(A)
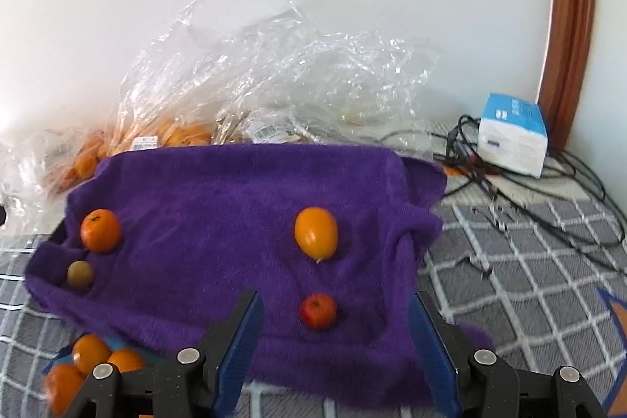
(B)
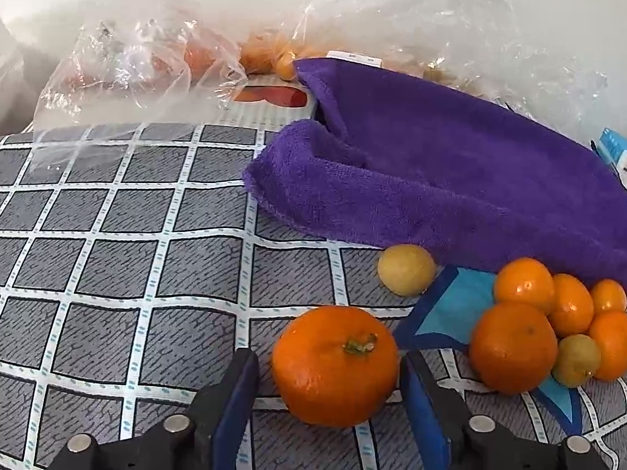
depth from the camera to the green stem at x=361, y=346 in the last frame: 101 millimeters
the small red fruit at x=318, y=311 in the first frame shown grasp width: 22 millimeters
